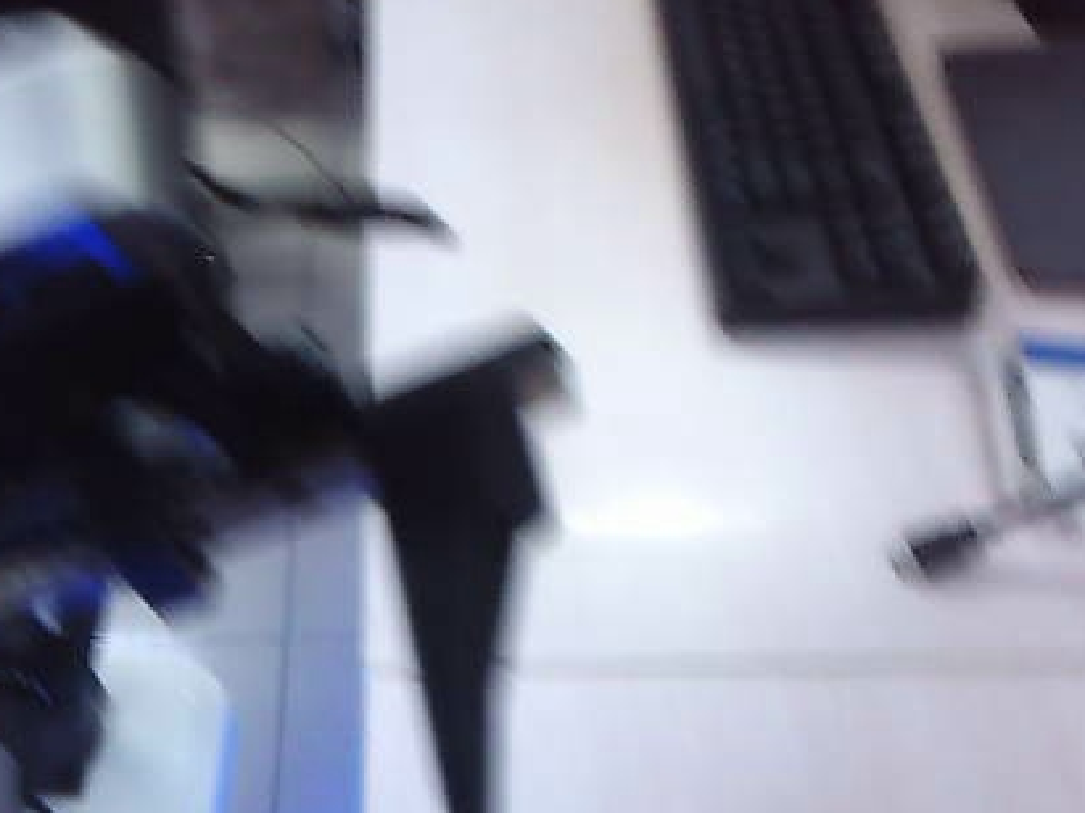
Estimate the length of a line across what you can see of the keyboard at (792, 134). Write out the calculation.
Actual size ~ 14.2 cm
Opposite edges: (689, 154), (918, 111)
Apparent size = sqrt((918 - 689)**2 + (154 - 111)**2) = 233 px
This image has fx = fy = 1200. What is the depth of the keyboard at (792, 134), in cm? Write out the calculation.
Distance from the camera = focal length * actual size / apparent size = 1200 * 14.2 / 233 = 73.1 cm
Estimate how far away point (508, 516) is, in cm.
22.9
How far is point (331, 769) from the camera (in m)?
0.528
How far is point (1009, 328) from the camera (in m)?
0.662
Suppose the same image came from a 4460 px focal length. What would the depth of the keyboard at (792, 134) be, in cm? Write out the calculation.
Distance from the camera = focal length * actual size / apparent size = 4460 * 14.2 / 233 = 271.8 cm
